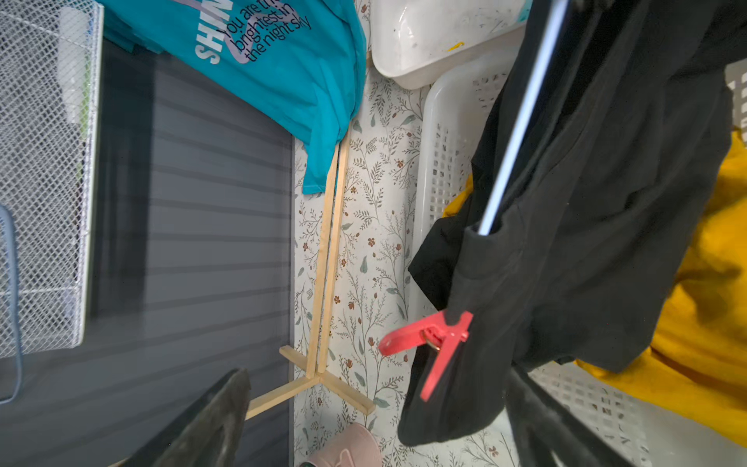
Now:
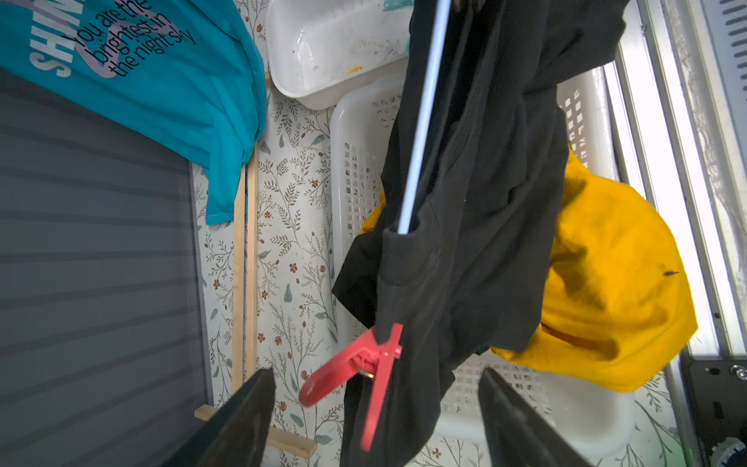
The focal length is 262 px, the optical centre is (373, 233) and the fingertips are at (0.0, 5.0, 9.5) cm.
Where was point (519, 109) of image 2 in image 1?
[653, 105]
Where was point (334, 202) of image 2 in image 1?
[419, 184]
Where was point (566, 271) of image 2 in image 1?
[702, 293]
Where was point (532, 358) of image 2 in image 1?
[632, 383]
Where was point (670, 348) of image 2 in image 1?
out of view
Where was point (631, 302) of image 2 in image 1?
out of view
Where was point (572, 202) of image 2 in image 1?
[729, 207]
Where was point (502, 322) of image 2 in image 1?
[596, 335]
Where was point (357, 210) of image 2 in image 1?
[441, 193]
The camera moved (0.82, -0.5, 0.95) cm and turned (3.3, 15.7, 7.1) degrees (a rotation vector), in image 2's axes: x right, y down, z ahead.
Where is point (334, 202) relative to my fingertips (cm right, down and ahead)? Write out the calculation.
Match in image 1: (419, 184)
Lens distortion: small
With the camera's turn undone = (419, 184) rotated by (-3.3, -15.7, -7.1) degrees = (341, 199)
Shift in x = 341 - 334 = 7 px, too small to triangulate
Depth by eye ≈ 31.2 cm
Right of the camera ≈ -4.7 cm
Down from the camera ≈ -3.4 cm
Offset = (right, down, depth) - fingertips = (-4.7, -3.4, 31.2) - (0.0, 5.0, 9.5) = (-4.7, -8.4, 21.7) cm
Between the fingers? no
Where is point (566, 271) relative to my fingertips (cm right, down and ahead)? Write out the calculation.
Match in image 1: (702, 293)
Lens distortion: small
With the camera's turn undone = (702, 293) rotated by (-3.3, -15.7, -7.1) degrees = (568, 265)
Shift in y = 265 - 271 = -6 px, too small to triangulate
Depth by eye ≈ 23.3 cm
Right of the camera ≈ 17.1 cm
Down from the camera ≈ 3.2 cm
Offset = (right, down, depth) - fingertips = (17.1, 3.2, 23.3) - (0.0, 5.0, 9.5) = (17.1, -1.8, 13.8) cm
Between the fingers? no
